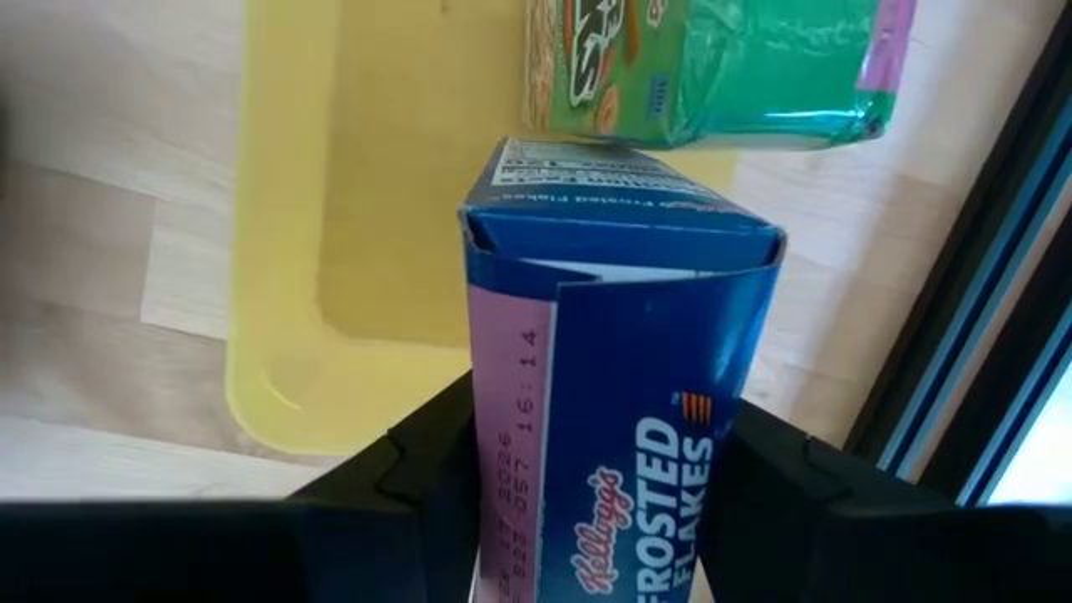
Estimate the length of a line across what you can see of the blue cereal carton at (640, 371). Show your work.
Real span ≈ 3.5 cm
Opposite edges: (473, 371), (747, 371)
Span in pixels = 747 - 473 = 274 px
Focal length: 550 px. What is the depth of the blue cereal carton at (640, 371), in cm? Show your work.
Depth = focal length · real span / span in pixels = 550 · 3.5 / 274 = 7.0 cm
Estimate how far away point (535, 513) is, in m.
0.08
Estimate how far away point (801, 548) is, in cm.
6.2
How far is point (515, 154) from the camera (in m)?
0.10
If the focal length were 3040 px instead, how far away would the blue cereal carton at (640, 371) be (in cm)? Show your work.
Depth = focal length · real span / span in pixels = 3040 · 3.5 / 274 = 38.8 cm
